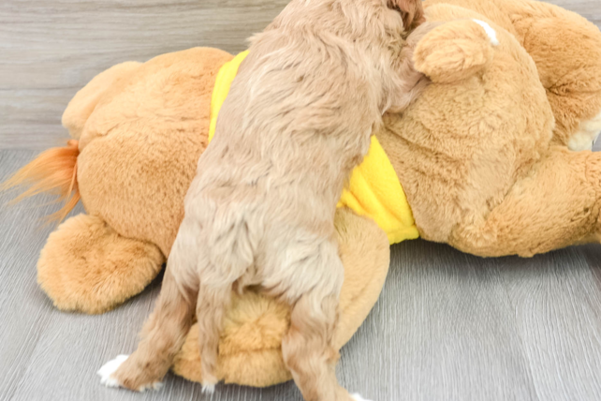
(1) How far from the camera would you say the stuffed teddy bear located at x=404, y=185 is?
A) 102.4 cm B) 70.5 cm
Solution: B
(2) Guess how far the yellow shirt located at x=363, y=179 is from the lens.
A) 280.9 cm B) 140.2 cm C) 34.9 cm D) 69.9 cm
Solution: D
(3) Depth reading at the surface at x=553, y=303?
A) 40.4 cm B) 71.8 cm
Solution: B
